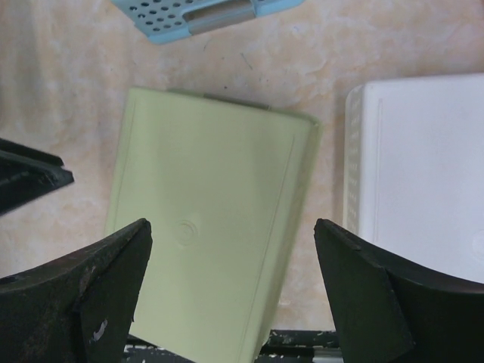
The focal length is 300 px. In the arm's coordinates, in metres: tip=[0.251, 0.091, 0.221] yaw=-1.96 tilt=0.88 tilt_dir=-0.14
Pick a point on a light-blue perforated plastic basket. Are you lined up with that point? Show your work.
Light-blue perforated plastic basket: pixel (165, 20)
Where the gripper would land if it went straight down: (274, 202)
Offset right in the picture ~ -0.137 m
Offset up in the picture ~ 0.203 m
Picture right, in the arm's axes = (cos(yaw), sin(yaw)) = (cos(-1.96), sin(-1.96)) = (-0.379, -0.925)
Picture up, in the arm's axes = (-sin(yaw), cos(yaw)) = (0.925, -0.379)
Move = offset right * picture right + offset up * picture up = -0.137 * (-0.379, -0.925) + 0.203 * (0.925, -0.379) = (0.240, 0.050) m
Target = tip + move = (0.251, 0.091) + (0.240, 0.050) = (0.491, 0.141) m
Length of the move = sqrt(0.240**2 + 0.050**2) = 0.245 m
Lined up (within 0.02 m)? 0.245 >= 0.02, so no
